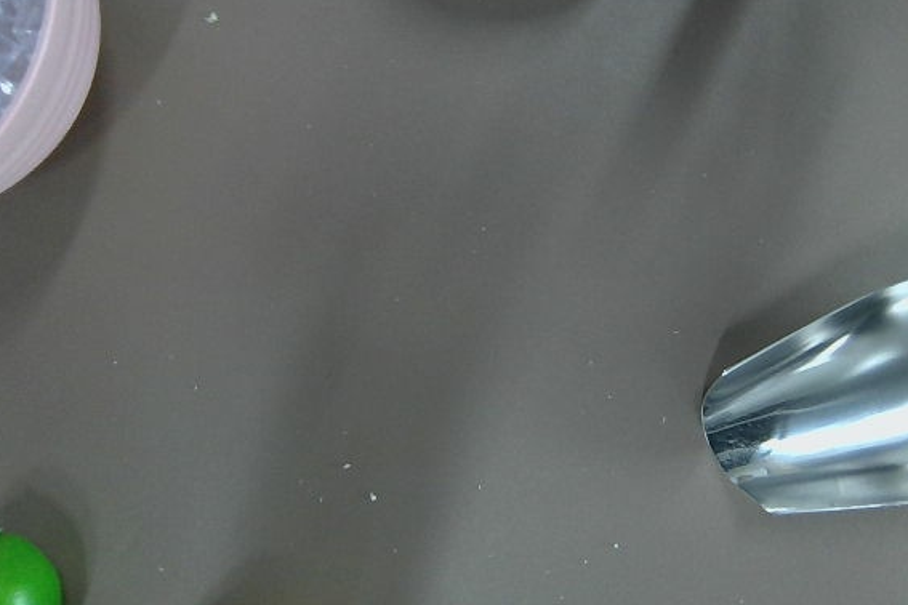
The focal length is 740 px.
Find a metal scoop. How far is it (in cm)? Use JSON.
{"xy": [879, 407], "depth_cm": 33.5}
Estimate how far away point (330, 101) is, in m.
0.363
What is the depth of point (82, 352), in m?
0.358
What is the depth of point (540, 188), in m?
0.360
